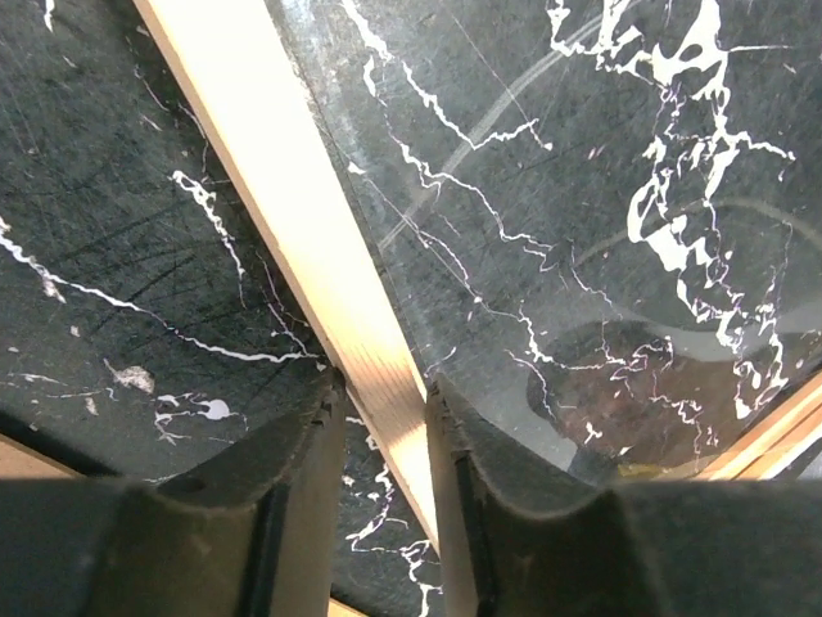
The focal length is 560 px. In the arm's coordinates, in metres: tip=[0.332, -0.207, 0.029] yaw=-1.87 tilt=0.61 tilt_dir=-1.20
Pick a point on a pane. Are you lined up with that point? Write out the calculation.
Pane: pixel (635, 167)
Going straight down, the gripper lands at: (378, 374)
Offset right in the image ≈ 0.094 m
Offset up in the image ≈ 0.044 m
Image right, in the arm's axes = (cos(yaw), sin(yaw)) = (cos(-1.87), sin(-1.87)) = (-0.295, -0.956)
Image up, in the arm's axes = (-sin(yaw), cos(yaw)) = (0.956, -0.295)
Move = offset right × image right + offset up × image up = 0.094 × (-0.295, -0.956) + 0.044 × (0.956, -0.295) = (0.014, -0.103) m
Goal = tip + move = (0.332, -0.207) + (0.014, -0.103) = (0.346, -0.310) m
Distance to move = √(0.014² + (-0.103)²) = 0.104 m
Lined up (within 0.02 m)? 0.104 ≥ 0.02, so no
